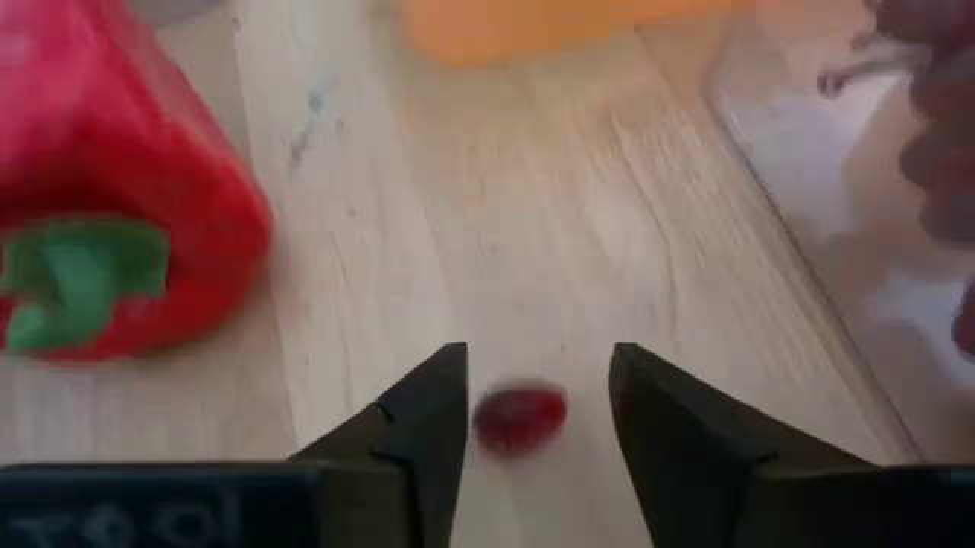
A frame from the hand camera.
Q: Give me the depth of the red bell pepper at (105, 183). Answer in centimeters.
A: ~8.6 cm
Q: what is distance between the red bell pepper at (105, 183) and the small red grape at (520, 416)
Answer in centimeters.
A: ~9.6 cm
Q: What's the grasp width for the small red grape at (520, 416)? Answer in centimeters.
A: ~2.3 cm
